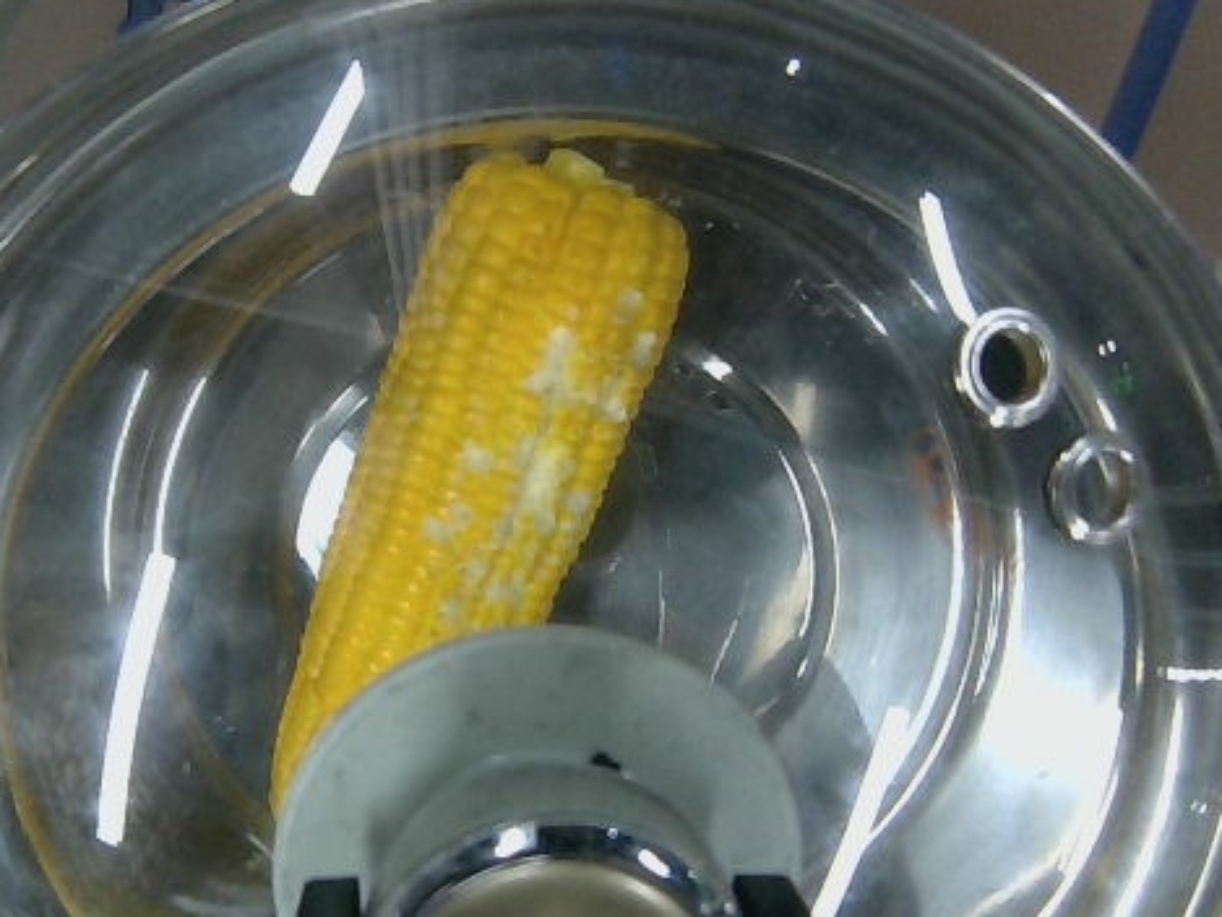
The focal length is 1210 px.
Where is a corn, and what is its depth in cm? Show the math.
Pixel: (540, 311)
Edges: (360, 454), (584, 533)
Apparent size = √((584 - 360)² + (533 - 454)²) = 238 px
Real size ≈ 4.7 cm
Distance = focal length · real size / apparent size = 1210 · 4.7 / 238 = 23.9 cm
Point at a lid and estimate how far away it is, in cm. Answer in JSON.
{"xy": [947, 493], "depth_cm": 25.5}
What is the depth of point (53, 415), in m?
0.20
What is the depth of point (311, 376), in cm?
26.7
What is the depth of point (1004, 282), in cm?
19.3
